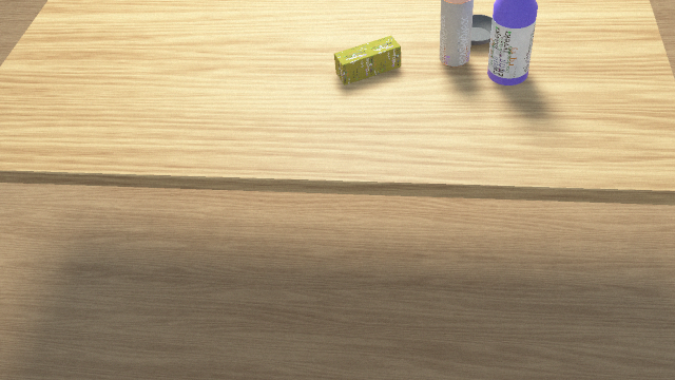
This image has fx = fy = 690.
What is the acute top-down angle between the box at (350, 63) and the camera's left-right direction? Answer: 22°
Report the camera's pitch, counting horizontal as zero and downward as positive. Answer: 47°
